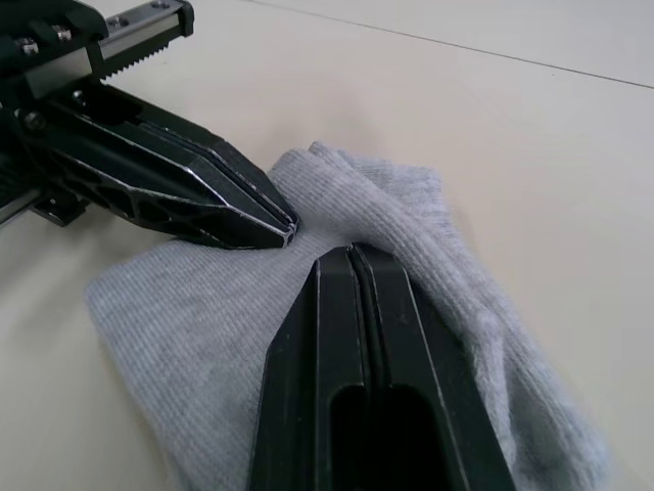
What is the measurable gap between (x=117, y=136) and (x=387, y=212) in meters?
0.078

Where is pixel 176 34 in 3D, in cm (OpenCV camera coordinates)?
(-5.6, -7.7, 14.6)

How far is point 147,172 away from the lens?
110mm

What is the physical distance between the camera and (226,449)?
0.069 m

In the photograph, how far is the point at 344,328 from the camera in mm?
63

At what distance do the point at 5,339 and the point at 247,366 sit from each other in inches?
3.70

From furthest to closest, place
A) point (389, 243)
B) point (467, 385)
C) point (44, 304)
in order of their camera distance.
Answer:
point (44, 304) → point (389, 243) → point (467, 385)

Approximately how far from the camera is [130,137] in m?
0.112

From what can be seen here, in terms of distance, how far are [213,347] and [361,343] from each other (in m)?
0.040

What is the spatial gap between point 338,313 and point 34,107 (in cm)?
10.5

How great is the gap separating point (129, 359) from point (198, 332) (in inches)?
0.60

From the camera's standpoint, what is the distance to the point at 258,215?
110mm

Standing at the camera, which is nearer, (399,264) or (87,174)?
(399,264)

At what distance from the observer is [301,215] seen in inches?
4.54

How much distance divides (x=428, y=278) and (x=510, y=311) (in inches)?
0.73

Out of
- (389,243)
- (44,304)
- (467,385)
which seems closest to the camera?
(467,385)

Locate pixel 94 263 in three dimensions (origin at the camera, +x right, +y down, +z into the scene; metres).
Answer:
(-0.086, 0.008, 0.146)

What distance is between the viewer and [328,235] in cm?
10.8

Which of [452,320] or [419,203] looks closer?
[452,320]

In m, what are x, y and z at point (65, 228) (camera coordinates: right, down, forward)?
(-0.106, -0.006, 0.160)

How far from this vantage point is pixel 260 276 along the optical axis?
107 mm

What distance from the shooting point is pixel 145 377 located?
0.082 meters

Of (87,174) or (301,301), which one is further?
(87,174)
